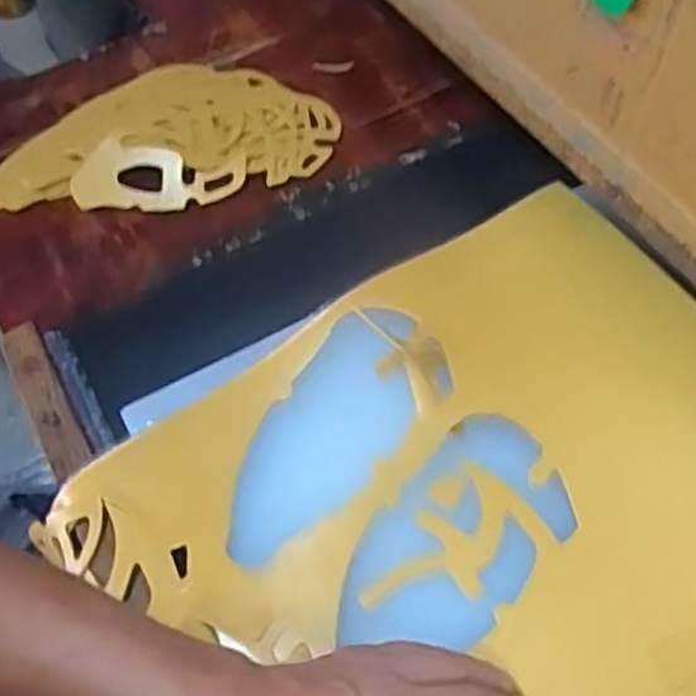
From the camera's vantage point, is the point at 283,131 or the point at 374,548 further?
the point at 283,131

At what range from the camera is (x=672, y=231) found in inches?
24.75

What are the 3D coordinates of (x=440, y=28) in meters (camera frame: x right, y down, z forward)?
(0.084, -0.291, 0.796)

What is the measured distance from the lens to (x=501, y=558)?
567 millimetres

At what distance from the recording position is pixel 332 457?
24.11 inches

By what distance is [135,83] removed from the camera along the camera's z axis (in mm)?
908

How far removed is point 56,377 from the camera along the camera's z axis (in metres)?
0.72

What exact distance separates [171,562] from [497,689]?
0.781 ft

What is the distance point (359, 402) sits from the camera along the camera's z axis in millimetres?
634

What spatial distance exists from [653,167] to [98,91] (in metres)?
0.61

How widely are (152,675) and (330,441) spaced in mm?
247

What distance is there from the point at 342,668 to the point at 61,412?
1.169 ft

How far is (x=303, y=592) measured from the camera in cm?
56.7

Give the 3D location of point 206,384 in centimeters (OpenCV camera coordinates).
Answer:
(-11.4, 3.0, 68.4)

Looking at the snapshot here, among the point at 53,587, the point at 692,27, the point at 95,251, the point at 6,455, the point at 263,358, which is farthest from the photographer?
the point at 6,455

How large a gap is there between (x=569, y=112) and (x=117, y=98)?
47.1 cm

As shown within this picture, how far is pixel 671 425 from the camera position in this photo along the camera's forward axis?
0.72 metres

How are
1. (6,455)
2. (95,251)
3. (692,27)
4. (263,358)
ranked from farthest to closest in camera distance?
1. (6,455)
2. (95,251)
3. (263,358)
4. (692,27)

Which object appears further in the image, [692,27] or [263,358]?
[263,358]

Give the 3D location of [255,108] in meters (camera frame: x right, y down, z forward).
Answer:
(-0.095, -0.244, 0.885)

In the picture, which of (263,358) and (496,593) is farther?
(263,358)

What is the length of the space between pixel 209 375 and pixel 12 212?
32.2 centimetres

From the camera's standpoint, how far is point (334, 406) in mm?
637
